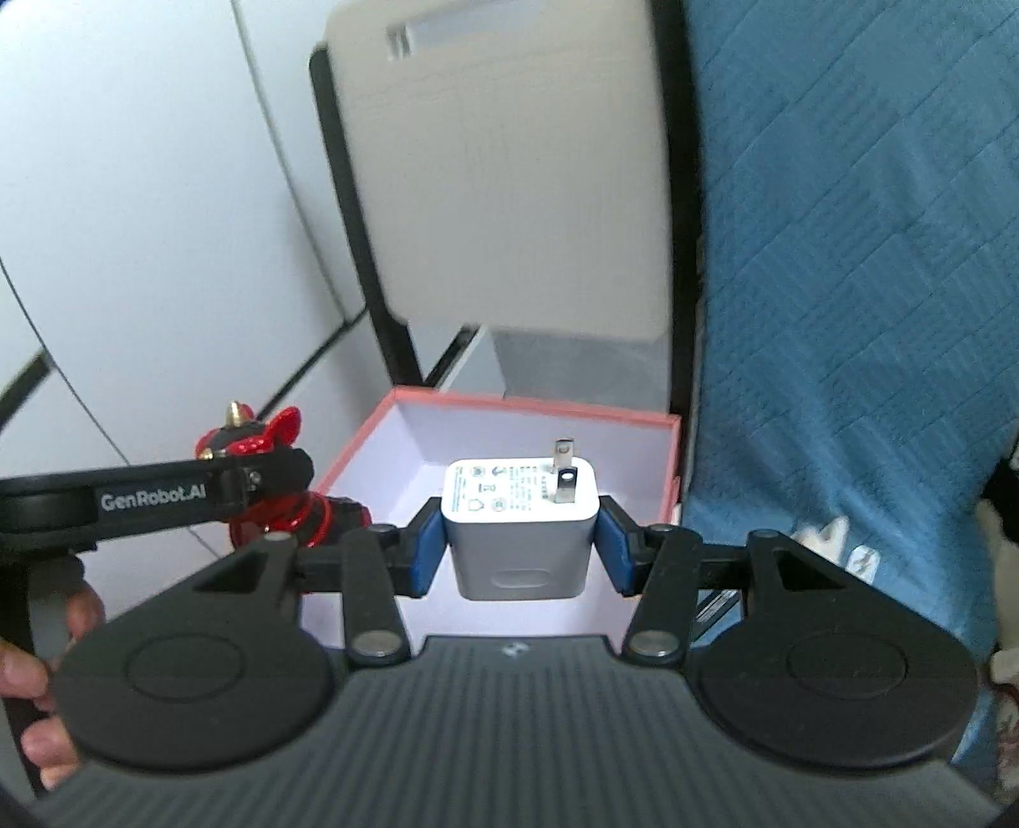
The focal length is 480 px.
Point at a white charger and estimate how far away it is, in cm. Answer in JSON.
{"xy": [520, 529], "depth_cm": 12.3}
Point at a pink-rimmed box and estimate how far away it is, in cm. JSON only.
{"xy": [510, 403], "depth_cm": 47.3}
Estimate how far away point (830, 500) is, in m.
0.393
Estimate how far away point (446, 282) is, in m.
0.460
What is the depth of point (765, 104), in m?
0.248
